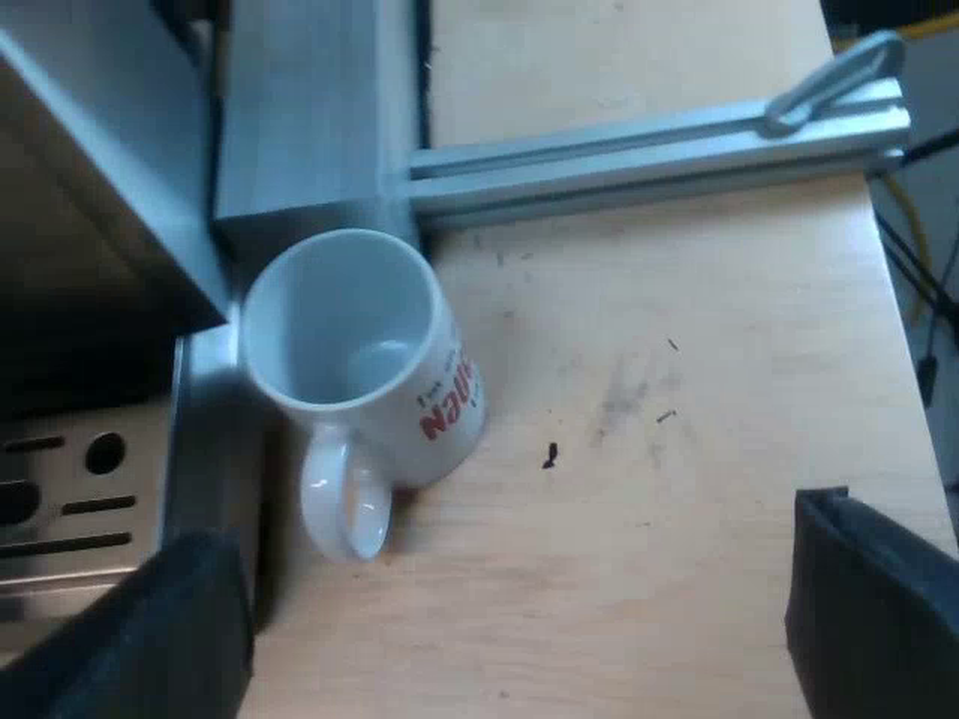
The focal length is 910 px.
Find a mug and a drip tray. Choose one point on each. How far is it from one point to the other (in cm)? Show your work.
Mug: pixel (360, 352), depth ≈ 42.9 cm
Drip tray: pixel (75, 480), depth ≈ 39.3 cm
Difference in the image plane ≈ 12.8 cm
Depth difference = 42.9 − 39.3 = 3.6 cm
Total distance = √(difference in the image plane² + depth difference²) = √(12.8² + 3.6²) = 13.3 cm
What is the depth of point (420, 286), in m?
0.375
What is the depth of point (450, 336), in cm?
37.0
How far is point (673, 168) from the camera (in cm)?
44.9
